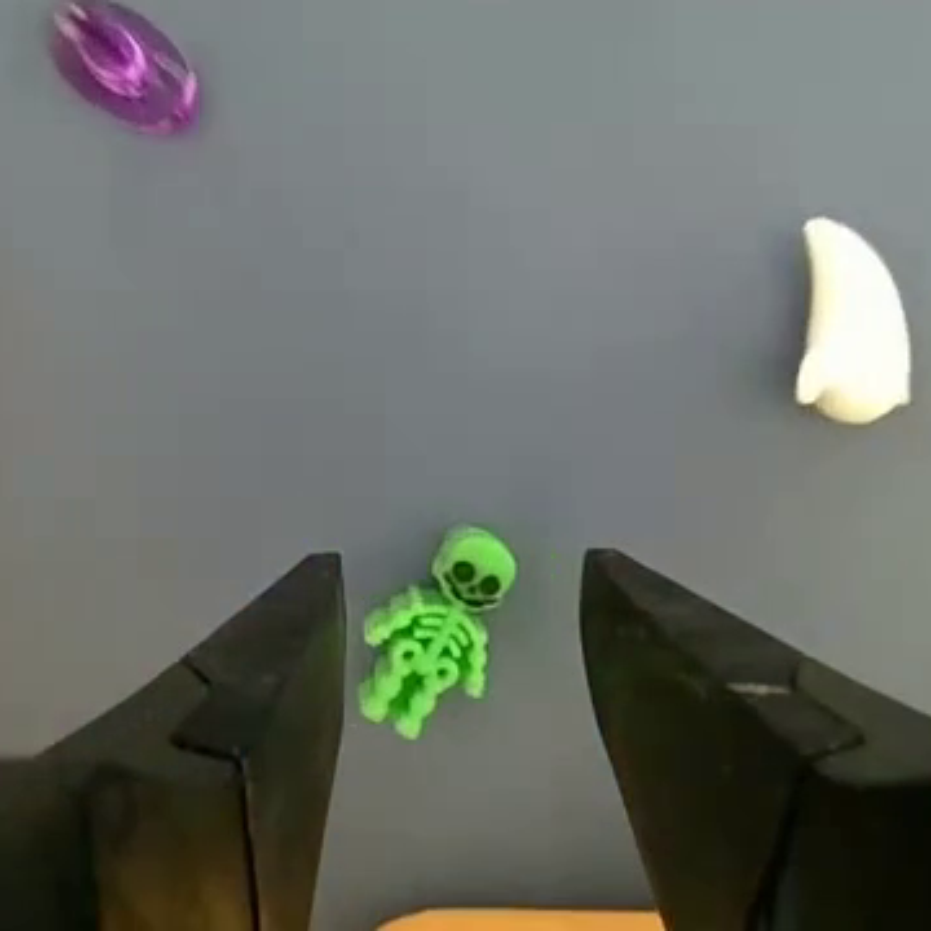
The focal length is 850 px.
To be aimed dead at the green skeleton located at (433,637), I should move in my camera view down.
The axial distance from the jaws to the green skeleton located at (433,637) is 1.7 centimetres.
